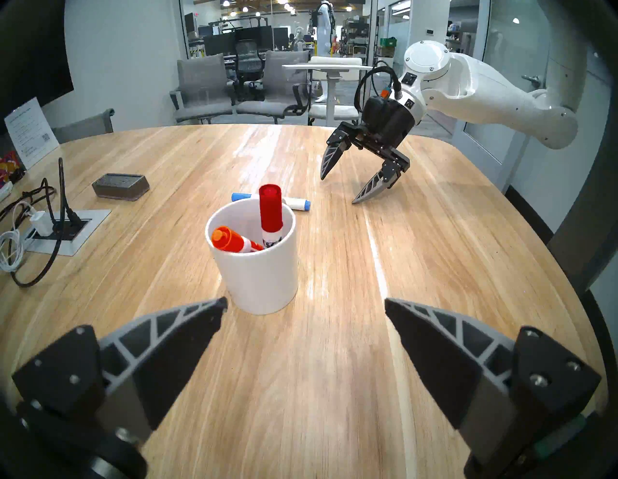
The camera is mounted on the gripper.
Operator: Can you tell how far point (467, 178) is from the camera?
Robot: about 48.6 centimetres
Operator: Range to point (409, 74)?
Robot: about 34.0 centimetres
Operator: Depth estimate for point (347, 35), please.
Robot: about 409.8 centimetres
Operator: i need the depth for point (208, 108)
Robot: about 198.1 centimetres
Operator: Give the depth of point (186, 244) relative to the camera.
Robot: about 33.0 centimetres
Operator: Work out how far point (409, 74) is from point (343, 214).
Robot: about 25.0 centimetres
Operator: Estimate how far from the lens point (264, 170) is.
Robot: about 49.4 centimetres
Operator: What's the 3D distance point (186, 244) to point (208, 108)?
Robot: about 215.3 centimetres
